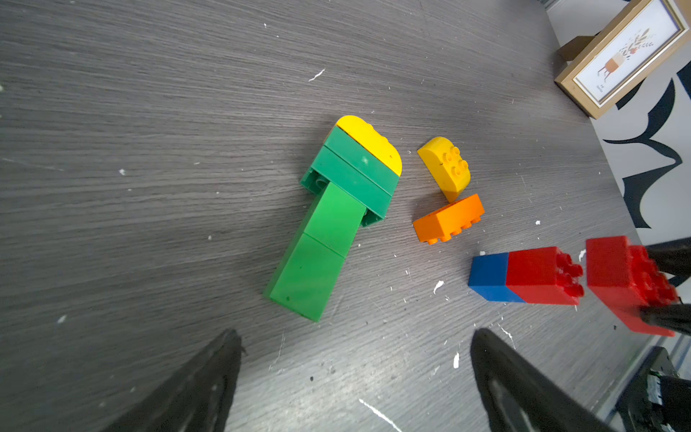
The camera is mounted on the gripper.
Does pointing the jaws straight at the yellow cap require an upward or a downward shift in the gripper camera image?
It has to go up to point at the yellow cap.
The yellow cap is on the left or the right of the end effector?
Right!
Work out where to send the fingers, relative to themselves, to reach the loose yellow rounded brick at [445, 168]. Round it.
About 4in to the right, 1in up and 7in forward.
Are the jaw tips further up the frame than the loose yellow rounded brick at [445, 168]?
No.
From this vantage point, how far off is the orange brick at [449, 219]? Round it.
Estimated at 8in.
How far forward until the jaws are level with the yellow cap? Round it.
Something like 5in.
